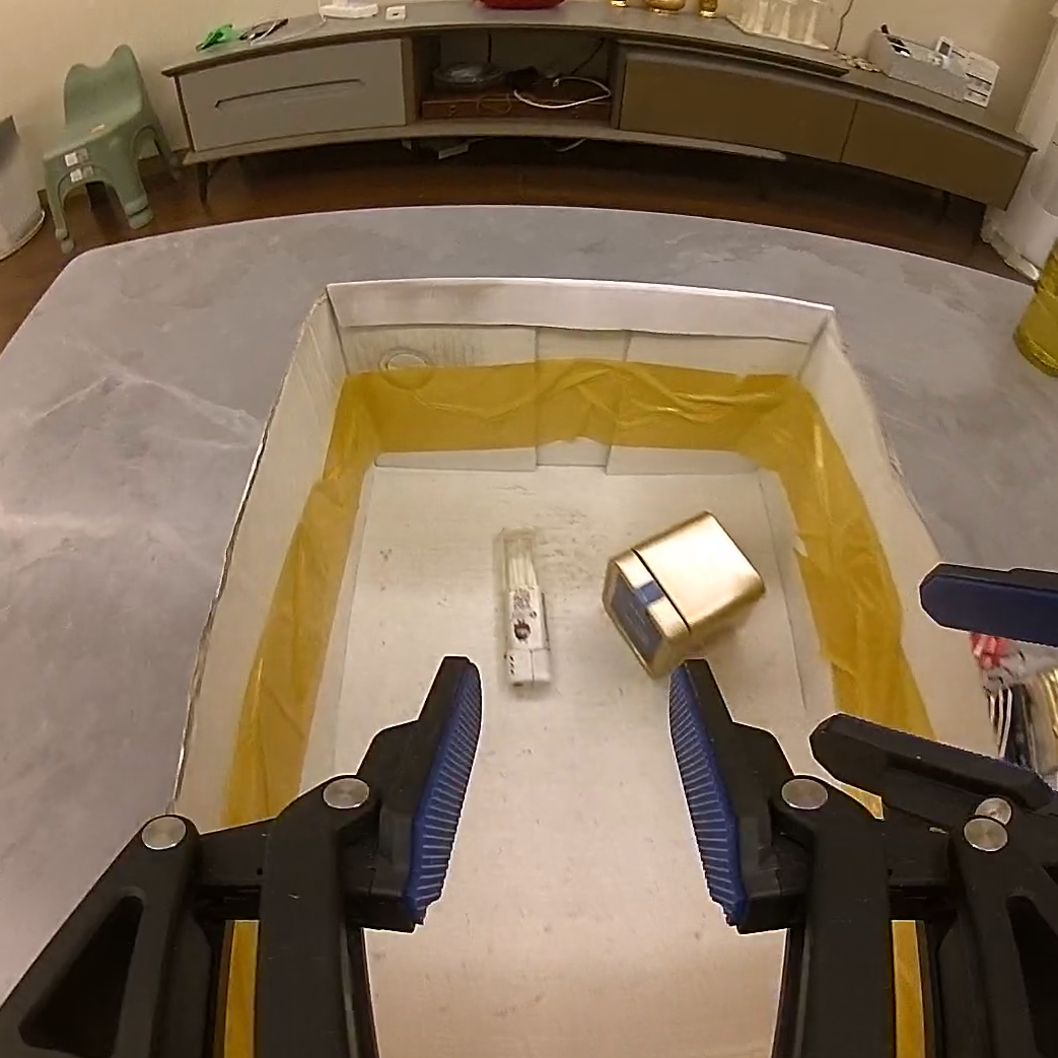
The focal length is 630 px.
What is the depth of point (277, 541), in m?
0.199
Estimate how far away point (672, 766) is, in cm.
25.6
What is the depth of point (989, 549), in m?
0.334
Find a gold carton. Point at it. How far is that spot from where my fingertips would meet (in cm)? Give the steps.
Where the fingertips would meet: pixel (572, 676), depth ≈ 13.1 cm
Gold carton: pixel (672, 592), depth ≈ 25.1 cm
Ahead = object depth - fingertip depth = 25.1 - 13.1 = 12.0 cm
Right of the fingertips ≈ 4.0 cm
Down from the fingertips ≈ -0.3 cm
Straight-line distance = √(ahead² + right² + down²) = √(12.0² + 4.0² + (-0.3)²) = 12.7 cm
